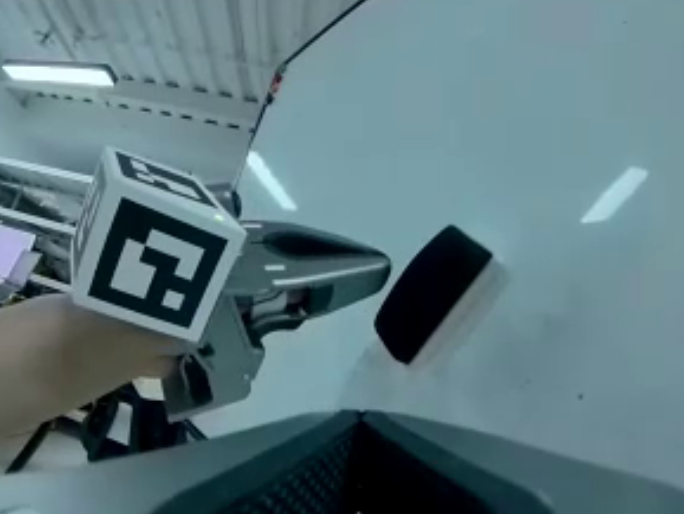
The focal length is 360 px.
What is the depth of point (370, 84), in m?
0.536
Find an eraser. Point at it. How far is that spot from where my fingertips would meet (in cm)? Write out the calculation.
Where the fingertips would meet: pixel (343, 396), depth ≈ 10.7 cm
Eraser: pixel (429, 290), depth ≈ 27.8 cm
Forward = object depth − fingertip depth = 27.8 − 10.7 = 17.1 cm
Right of the fingertips ≈ 5.8 cm
Down from the fingertips ≈ -0.4 cm
Straight-line distance = √(forward² + right² + down²) = √(17.1² + 5.8² + (-0.4)²) = 18.1 cm
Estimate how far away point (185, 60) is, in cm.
256.6
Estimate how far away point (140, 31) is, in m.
2.280
